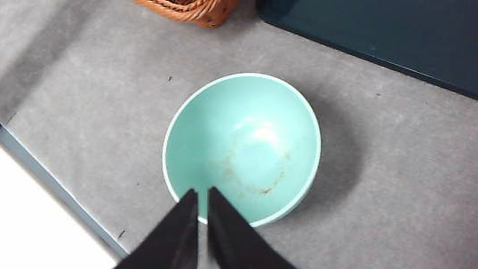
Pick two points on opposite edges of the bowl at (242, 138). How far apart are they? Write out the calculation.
True size: about 11.9 cm
Edges: (164, 143), (319, 154)
Size in pixels = sqrt((319 - 164)^2 + (154 - 143)^2) = 155 px
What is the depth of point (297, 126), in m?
0.319
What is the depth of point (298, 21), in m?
0.379
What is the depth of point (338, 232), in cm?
29.2
